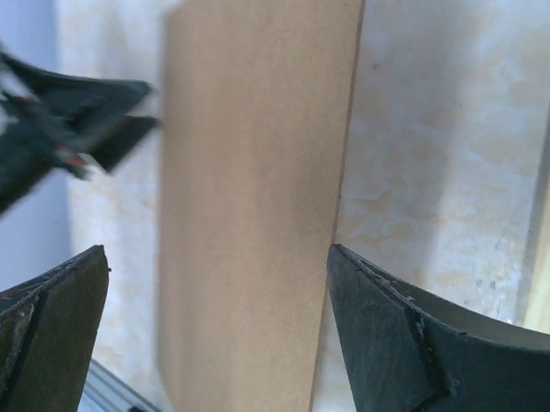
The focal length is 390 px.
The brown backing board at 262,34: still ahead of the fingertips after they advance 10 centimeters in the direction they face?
Yes
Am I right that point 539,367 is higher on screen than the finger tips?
No
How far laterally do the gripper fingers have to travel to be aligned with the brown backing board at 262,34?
3.3 centimeters right
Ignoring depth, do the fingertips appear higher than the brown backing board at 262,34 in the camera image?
No
